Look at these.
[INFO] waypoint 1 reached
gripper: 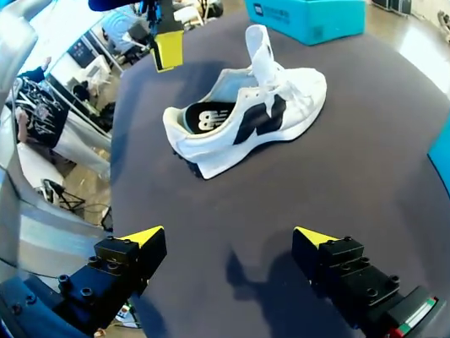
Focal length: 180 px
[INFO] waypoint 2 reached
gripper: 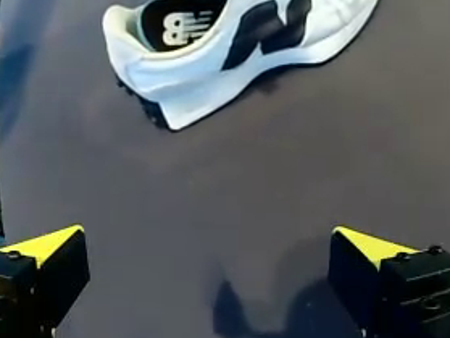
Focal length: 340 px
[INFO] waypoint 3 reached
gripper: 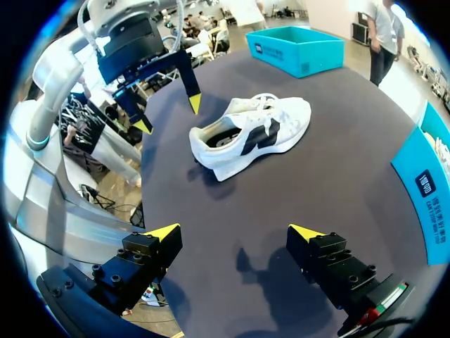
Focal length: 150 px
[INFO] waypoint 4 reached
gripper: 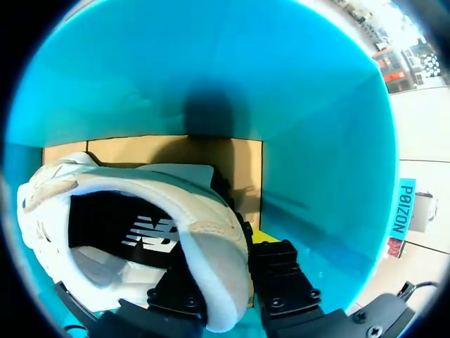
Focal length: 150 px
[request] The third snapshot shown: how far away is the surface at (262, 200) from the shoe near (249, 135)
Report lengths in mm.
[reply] ~127 mm
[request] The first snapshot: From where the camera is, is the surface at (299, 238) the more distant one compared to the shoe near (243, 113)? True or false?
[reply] false
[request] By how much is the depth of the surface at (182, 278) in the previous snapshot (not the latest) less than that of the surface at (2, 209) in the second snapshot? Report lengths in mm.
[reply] 106 mm
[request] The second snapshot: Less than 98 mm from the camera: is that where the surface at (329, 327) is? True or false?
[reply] false
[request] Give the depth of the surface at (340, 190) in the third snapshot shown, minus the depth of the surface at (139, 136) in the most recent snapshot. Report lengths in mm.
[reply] 116 mm
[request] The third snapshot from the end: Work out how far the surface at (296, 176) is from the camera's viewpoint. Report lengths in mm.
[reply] ~283 mm
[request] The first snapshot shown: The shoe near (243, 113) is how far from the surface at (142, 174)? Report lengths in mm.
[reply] ~258 mm
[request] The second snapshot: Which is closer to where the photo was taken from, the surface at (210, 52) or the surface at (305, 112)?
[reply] the surface at (210, 52)
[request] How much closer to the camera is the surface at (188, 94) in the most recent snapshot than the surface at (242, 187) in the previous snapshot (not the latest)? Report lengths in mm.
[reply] 239 mm
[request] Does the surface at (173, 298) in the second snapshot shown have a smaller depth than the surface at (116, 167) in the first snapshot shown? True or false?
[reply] true
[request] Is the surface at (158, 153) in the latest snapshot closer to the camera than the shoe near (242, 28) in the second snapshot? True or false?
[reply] true
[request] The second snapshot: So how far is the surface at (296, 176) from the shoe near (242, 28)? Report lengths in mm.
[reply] ~130 mm
